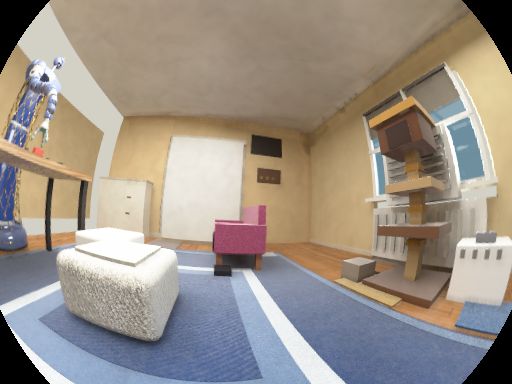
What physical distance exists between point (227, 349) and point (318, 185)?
356.2 centimetres

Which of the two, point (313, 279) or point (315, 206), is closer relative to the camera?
point (313, 279)

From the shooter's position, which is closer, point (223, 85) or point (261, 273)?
point (261, 273)

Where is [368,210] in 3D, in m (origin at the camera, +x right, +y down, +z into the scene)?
(1.696, 0.279, 2.160)

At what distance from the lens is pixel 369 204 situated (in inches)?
84.69

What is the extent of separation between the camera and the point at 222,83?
2.406 meters

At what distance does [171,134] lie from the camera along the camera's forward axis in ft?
10.676

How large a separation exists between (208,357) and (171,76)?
3266 mm

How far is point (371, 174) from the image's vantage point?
214.1 centimetres

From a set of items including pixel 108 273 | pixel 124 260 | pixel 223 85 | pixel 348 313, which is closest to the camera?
pixel 108 273

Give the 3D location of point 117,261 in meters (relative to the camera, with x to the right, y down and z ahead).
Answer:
(-0.550, 0.276, 0.475)

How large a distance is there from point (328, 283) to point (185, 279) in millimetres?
1176

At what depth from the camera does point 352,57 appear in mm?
1544

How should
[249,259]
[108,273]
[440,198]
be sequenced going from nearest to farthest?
[108,273] < [440,198] < [249,259]

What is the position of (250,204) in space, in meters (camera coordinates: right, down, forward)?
(-0.113, 0.258, 3.489)

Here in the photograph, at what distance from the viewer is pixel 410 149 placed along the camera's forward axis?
3.075 feet

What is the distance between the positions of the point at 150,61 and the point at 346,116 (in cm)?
348.9

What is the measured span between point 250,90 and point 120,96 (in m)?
2.676

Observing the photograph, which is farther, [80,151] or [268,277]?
[80,151]

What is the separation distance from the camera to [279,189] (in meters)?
3.682

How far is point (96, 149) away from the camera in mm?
3652

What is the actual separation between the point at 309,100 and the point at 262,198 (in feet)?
7.200

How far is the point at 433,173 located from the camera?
0.918m
